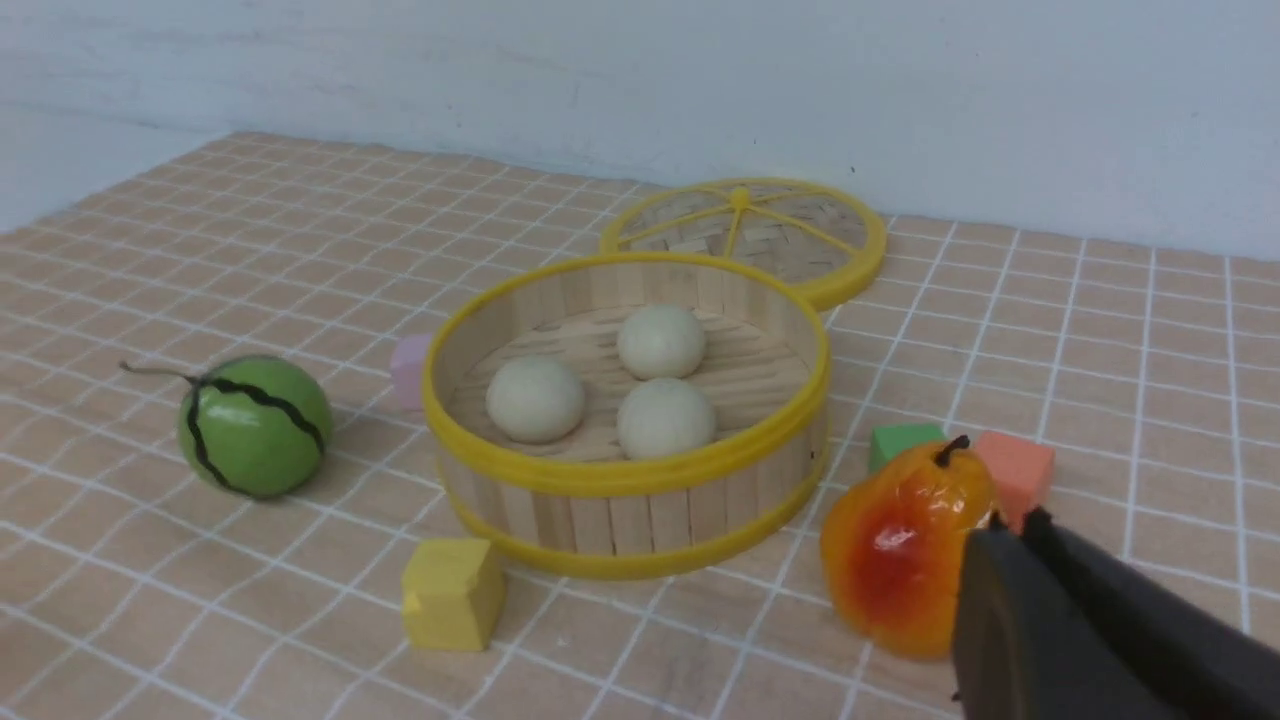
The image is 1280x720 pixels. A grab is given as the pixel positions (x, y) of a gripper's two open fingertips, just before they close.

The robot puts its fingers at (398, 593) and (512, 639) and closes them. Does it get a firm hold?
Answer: Yes

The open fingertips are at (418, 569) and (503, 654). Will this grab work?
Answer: Yes

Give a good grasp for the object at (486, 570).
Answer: [[398, 604], [521, 613]]

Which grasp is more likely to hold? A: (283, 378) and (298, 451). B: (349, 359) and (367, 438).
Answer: A

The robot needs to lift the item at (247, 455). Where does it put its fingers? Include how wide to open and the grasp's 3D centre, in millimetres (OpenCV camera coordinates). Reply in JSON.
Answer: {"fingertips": [[176, 458], [326, 384]], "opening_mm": 85, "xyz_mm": [-220, 24, 495]}

